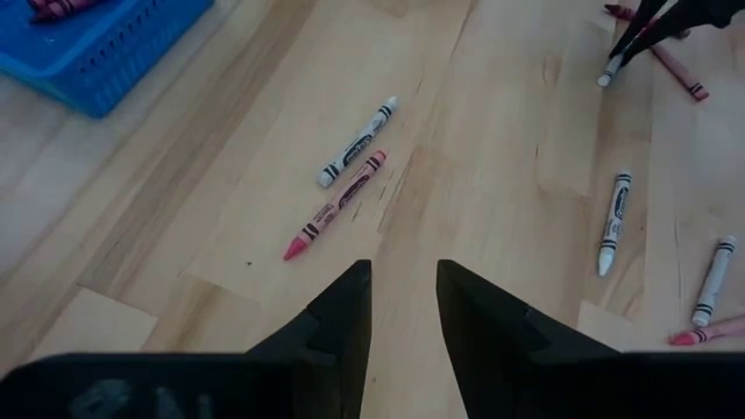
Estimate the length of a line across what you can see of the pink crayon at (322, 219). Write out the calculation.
True size: about 9.4 cm
Edges: (284, 260), (384, 153)
Size in pixels = sqrt((384 - 284)^2 + (260 - 153)^2) = 146 px
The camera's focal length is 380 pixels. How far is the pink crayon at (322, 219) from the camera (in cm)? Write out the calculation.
Depth = focal length * true size / size in pixels = 380 * 9.4 / 146 = 24.5 cm
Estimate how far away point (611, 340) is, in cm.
24.3
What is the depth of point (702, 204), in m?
0.30
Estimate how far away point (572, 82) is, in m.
0.32
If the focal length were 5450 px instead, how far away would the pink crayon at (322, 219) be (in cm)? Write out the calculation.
Depth = focal length * true size / size in pixels = 5450 * 9.4 / 146 = 350.9 cm
